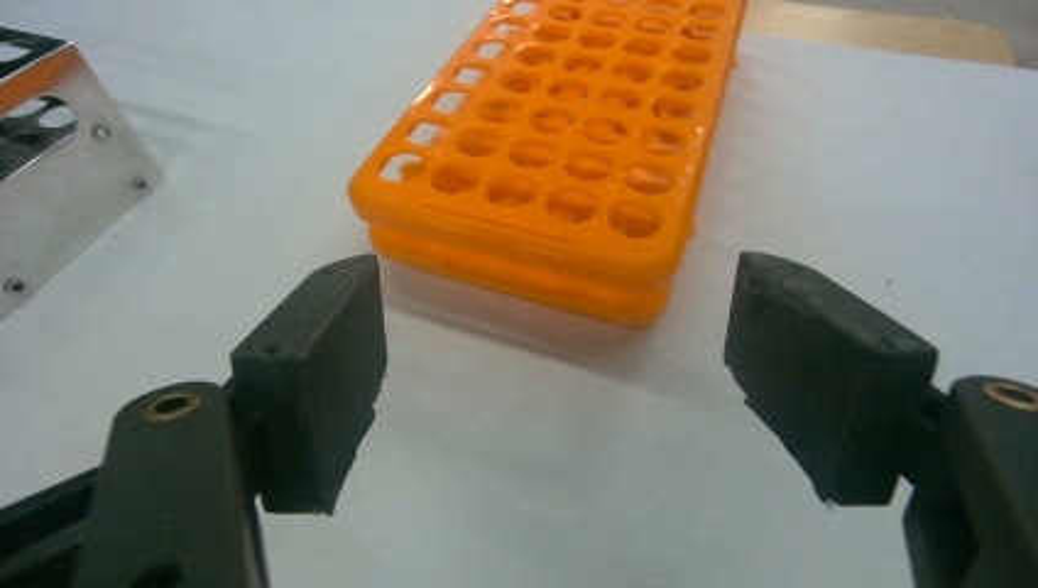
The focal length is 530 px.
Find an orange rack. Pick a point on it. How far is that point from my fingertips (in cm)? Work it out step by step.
Where the fingertips would meet: pixel (560, 324), depth: about 11.2 cm
Orange rack: pixel (525, 189), depth: about 19.5 cm
Forward = object depth - fingertip depth = 19.5 - 11.2 = 8.3 cm
Right of the fingertips: about -0.6 cm
Down from the fingertips: about -4.4 cm
Distance = sqrt(forward^2 + right^2 + down^2) = sqrt(8.3^2 + (-0.6)^2 + (-4.4)^2) = 9.4 cm
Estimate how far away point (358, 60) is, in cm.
34.5
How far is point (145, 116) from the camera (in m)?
0.316
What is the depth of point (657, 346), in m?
0.205
